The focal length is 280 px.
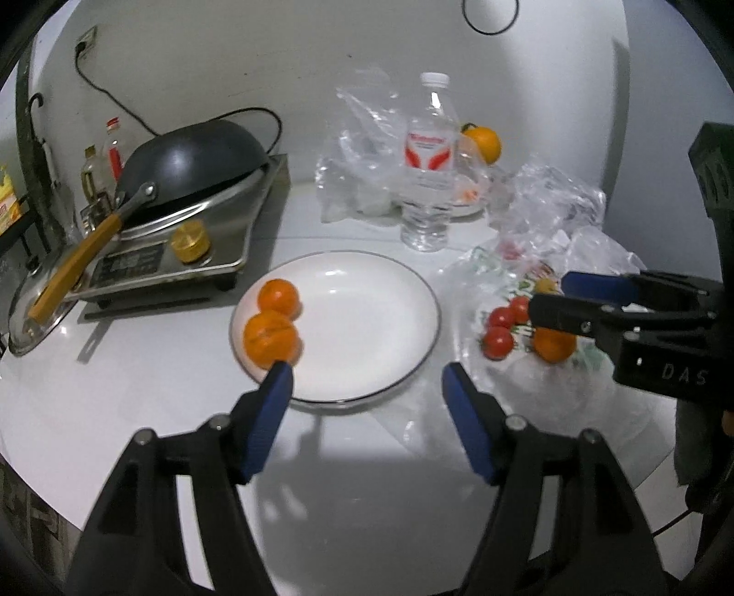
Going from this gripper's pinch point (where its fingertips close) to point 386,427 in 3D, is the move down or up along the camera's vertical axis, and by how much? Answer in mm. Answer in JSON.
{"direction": "down", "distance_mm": 56}

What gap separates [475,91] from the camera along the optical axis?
1.606ft

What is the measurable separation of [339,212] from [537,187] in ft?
0.959

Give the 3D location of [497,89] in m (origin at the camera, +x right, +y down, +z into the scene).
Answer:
(0.319, -0.499, 0.483)

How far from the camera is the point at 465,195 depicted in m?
0.394

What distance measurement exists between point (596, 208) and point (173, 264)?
48.7cm

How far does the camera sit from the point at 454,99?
505 mm

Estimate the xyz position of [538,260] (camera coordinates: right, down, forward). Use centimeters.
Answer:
(19.8, -4.2, 27.7)

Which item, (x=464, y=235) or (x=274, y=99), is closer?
(x=464, y=235)

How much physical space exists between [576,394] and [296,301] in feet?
0.874

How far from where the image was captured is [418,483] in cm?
14.8

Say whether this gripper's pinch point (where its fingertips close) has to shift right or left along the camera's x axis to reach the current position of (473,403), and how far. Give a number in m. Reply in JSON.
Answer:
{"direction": "right", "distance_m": 0.035}

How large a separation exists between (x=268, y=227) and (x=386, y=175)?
20.8 centimetres

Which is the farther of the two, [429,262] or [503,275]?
[429,262]

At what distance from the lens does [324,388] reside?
0.197m

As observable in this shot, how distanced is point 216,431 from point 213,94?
0.677 metres

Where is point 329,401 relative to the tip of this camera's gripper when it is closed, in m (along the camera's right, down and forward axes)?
(-0.022, 0.030, 0.035)

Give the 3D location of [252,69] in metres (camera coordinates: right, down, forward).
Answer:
(-0.241, -0.486, 0.417)

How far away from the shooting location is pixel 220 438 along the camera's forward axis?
0.213 feet

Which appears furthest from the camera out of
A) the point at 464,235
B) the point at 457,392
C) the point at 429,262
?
the point at 464,235

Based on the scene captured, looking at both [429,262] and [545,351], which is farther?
[429,262]

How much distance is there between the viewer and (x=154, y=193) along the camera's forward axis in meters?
0.282

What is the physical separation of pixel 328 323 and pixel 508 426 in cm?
20.1

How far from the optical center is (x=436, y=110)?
0.830 ft

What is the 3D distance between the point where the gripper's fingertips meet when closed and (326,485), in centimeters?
9.1

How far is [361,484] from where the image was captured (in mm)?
150

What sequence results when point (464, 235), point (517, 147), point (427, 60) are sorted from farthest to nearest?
1. point (517, 147)
2. point (427, 60)
3. point (464, 235)
